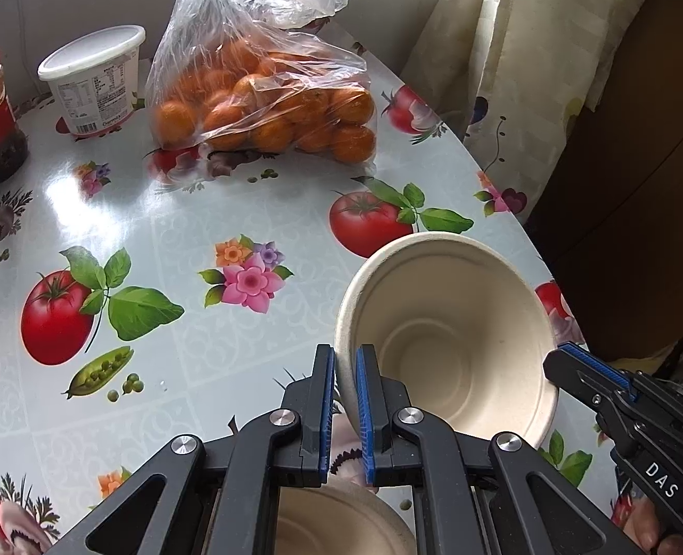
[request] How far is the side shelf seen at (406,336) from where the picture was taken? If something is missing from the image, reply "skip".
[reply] skip
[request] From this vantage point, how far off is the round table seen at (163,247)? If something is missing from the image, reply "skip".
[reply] 0.194 m
